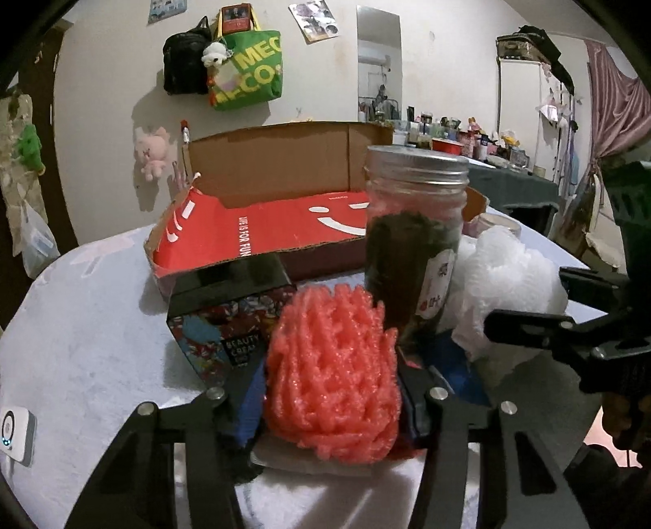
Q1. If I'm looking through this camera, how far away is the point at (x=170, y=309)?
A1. The camera is separated from the point at (x=170, y=309) by 10.6 centimeters.

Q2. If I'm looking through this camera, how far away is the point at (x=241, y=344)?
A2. The camera is separated from the point at (x=241, y=344) by 12.4 centimeters.

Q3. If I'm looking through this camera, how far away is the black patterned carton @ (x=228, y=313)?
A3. The camera is separated from the black patterned carton @ (x=228, y=313) by 11.2 centimeters.

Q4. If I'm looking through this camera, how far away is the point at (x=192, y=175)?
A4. The camera is separated from the point at (x=192, y=175) by 33.7 centimeters.

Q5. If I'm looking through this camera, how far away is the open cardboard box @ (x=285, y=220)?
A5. The camera is separated from the open cardboard box @ (x=285, y=220) by 34.5 centimeters.

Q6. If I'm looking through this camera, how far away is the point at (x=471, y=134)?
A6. The camera is separated from the point at (x=471, y=134) by 104.8 centimeters.

